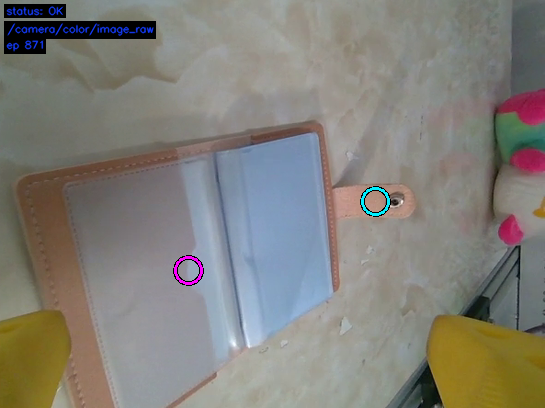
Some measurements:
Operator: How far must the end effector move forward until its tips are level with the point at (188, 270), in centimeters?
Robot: 4.9 centimeters
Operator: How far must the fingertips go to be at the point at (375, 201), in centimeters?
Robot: 15.6 centimeters
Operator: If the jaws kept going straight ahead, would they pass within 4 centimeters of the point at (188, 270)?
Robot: yep
